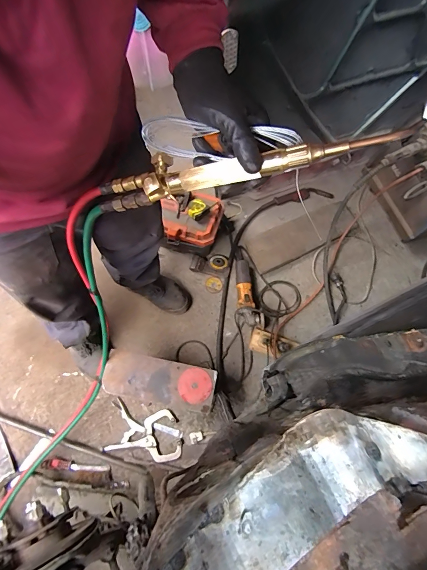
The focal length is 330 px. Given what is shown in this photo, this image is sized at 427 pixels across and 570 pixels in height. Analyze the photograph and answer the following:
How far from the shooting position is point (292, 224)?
4.721 ft

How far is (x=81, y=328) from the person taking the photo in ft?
3.301

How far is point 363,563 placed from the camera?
0.628ft

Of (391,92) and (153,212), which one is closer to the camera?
(153,212)

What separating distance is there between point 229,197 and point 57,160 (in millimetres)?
1161

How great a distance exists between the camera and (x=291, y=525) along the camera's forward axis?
11.51 inches

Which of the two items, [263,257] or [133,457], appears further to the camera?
[263,257]

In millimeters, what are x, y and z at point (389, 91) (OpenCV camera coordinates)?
(695, -766, 1307)

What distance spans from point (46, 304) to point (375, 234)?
134.8 cm

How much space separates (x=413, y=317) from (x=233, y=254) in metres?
1.112

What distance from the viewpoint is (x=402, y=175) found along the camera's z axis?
1.277 meters

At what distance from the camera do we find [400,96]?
1.367 m

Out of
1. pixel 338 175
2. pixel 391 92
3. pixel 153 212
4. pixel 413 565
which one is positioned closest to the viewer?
pixel 413 565

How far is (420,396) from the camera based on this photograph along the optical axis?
266 millimetres

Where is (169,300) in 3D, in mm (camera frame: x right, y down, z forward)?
(-166, 57, 1240)

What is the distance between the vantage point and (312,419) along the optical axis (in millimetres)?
320

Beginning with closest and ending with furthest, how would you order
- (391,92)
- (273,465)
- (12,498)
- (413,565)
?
(413,565) < (273,465) < (12,498) < (391,92)

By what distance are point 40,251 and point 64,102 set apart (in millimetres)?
402

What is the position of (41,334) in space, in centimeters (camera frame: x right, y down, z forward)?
(-67.3, 19.4, 129.3)

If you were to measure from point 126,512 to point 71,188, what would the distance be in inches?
37.52

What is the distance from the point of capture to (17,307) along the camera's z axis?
1.325 meters

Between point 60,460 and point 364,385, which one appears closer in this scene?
point 364,385

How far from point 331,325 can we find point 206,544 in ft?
3.775
